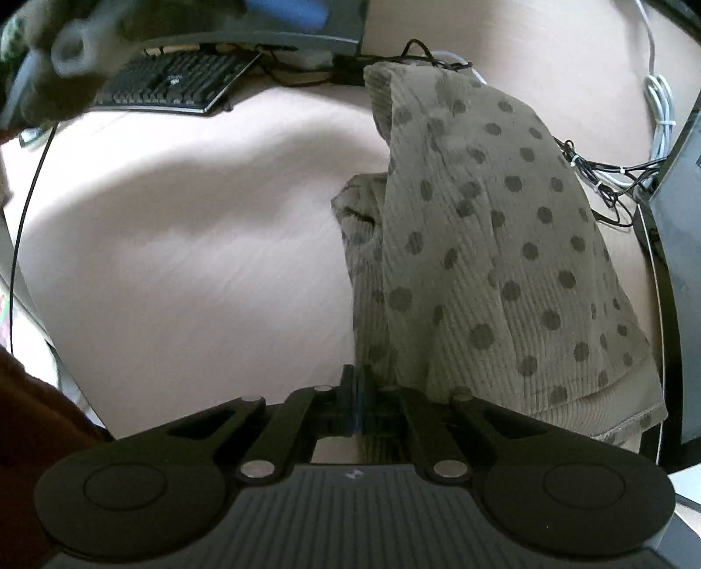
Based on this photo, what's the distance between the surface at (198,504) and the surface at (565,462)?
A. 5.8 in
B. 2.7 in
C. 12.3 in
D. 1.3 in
B.

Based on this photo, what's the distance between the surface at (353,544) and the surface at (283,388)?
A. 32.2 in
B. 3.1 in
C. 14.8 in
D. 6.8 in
D.

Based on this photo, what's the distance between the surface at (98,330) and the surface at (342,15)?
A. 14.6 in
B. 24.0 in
A.

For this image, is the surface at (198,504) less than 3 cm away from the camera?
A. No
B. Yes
A.

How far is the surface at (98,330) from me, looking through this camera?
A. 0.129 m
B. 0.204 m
B.

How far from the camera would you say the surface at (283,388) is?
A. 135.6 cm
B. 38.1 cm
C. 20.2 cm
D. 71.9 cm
C.

